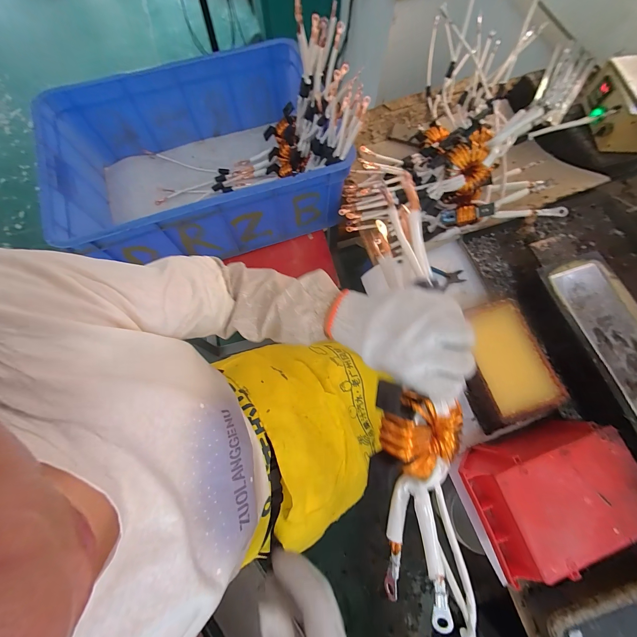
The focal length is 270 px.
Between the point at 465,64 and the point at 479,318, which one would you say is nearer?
the point at 479,318

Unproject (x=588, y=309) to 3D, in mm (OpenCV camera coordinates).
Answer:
(502, -17, 506)

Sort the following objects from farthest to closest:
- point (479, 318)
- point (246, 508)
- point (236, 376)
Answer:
point (479, 318) > point (236, 376) > point (246, 508)

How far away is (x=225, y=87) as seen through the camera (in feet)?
2.294

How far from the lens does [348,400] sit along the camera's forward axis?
1.773 ft

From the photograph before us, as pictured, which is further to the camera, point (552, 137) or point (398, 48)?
point (398, 48)

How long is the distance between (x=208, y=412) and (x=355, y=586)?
4.334ft

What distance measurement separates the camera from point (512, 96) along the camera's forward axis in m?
0.804

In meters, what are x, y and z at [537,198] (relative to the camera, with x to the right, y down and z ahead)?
(0.517, -0.284, 0.640)

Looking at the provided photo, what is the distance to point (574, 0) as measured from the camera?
84.9cm

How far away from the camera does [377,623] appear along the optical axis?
1.068 metres

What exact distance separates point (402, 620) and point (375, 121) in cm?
178.7

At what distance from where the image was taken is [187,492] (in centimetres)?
23.2

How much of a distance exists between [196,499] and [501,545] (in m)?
0.437

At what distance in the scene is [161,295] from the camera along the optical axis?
0.263 meters

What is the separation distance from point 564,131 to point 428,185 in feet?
1.232

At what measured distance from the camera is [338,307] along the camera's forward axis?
293 mm

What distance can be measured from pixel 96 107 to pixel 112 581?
3.069 feet

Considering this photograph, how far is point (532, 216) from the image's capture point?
0.595 m

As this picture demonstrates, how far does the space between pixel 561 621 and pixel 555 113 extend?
101.7 centimetres

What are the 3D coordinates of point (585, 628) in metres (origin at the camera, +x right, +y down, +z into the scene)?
(0.383, 0.444, 0.389)

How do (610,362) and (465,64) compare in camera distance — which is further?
(465,64)

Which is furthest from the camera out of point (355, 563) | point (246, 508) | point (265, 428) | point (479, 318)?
point (355, 563)
